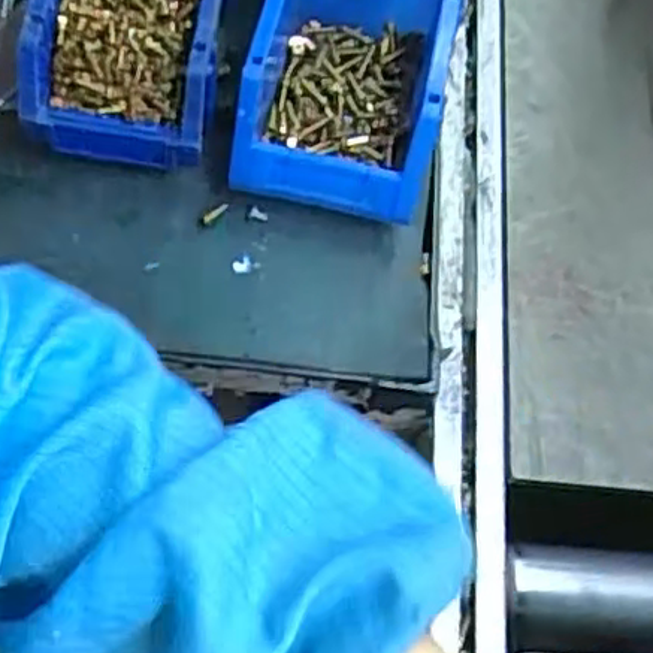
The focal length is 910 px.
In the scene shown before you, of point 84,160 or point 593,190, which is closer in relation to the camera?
point 84,160

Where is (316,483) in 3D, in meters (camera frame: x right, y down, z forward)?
(-0.003, 0.048, 0.280)

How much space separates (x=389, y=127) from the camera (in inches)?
21.38

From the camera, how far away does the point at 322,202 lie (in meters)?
0.529

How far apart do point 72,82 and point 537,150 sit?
0.296m

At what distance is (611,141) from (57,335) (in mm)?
450

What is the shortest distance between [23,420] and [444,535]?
0.425 ft

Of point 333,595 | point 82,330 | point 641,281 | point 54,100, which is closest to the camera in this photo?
point 333,595

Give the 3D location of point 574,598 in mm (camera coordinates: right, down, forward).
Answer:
(138, 152, 509)

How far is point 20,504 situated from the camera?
0.872 feet

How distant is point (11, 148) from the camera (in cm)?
54.0

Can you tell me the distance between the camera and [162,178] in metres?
0.537

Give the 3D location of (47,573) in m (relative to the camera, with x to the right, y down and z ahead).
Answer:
(-0.087, 0.077, 0.279)

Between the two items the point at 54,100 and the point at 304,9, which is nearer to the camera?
the point at 54,100

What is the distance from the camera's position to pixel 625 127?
61.9 cm

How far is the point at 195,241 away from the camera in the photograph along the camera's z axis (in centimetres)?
52.6

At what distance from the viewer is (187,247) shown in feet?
1.721

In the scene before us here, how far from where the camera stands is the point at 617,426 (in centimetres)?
52.7

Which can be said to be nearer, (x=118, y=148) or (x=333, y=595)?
(x=333, y=595)

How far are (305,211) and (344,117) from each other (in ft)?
0.209

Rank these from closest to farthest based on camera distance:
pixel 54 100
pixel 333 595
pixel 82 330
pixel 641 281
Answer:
1. pixel 333 595
2. pixel 82 330
3. pixel 54 100
4. pixel 641 281

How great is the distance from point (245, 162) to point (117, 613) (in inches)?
12.01

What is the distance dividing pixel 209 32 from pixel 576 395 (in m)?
0.292
